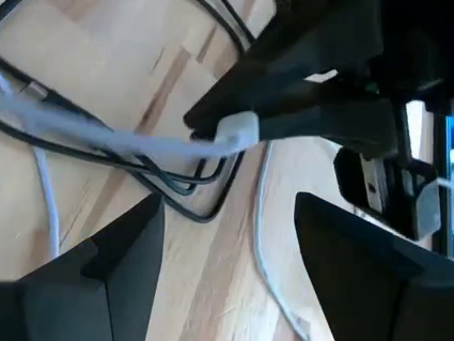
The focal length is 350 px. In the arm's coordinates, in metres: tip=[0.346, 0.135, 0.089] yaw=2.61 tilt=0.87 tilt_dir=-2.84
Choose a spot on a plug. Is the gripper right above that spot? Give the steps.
Plug: at (234, 130)
Going straight down, the gripper lands at: (98, 219)
Offset right in the image ~ 0.007 m
Offset up in the image ~ 0.029 m
Image right, in the arm's axes = (cos(yaw), sin(yaw)) = (cos(2.61), sin(2.61)) = (-0.862, 0.507)
Image up, in the arm's axes = (-sin(yaw), cos(yaw)) = (-0.507, -0.862)
Move = offset right * image right + offset up * image up = 0.007 * (-0.862, 0.507) + 0.029 * (-0.507, -0.862) = (-0.021, -0.021) m
Goal = tip + move = (0.346, 0.135) + (-0.021, -0.021) = (0.325, 0.114) m
Length of the move = sqrt((-0.021)**2 + (-0.021)**2) = 0.030 m
Lined up (within 0.02 m)? 0.030 >= 0.02, so no
